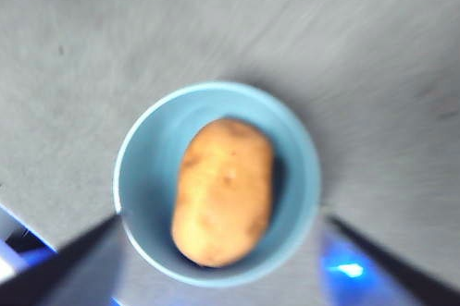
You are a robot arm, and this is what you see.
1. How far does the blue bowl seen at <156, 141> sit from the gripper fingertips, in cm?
15 cm
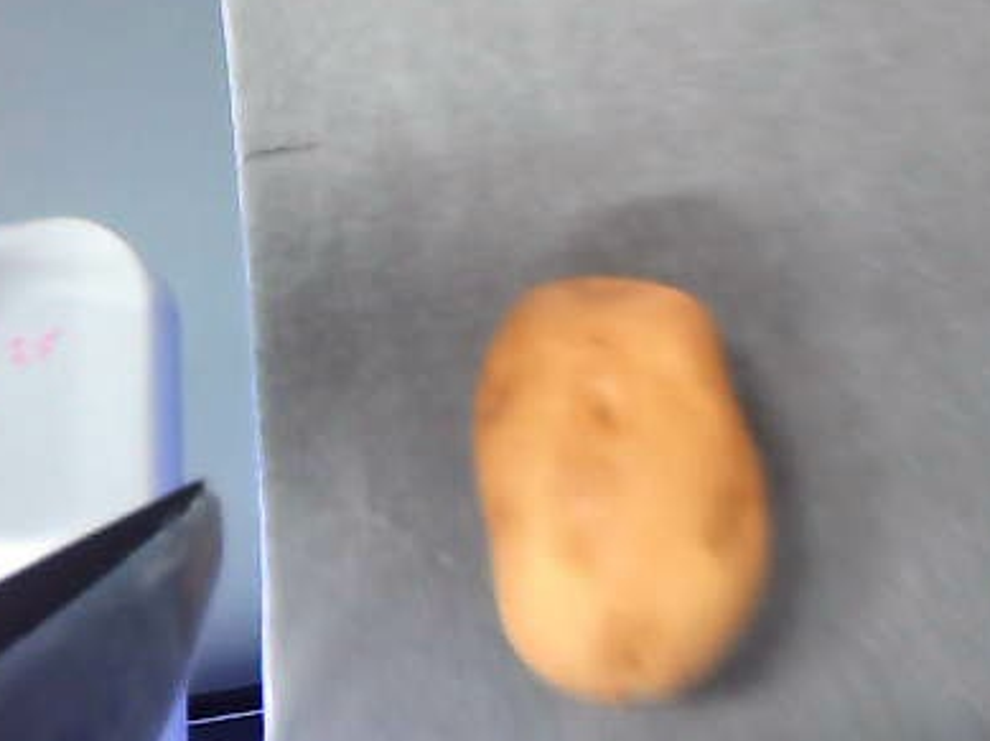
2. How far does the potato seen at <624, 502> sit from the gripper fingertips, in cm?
11 cm
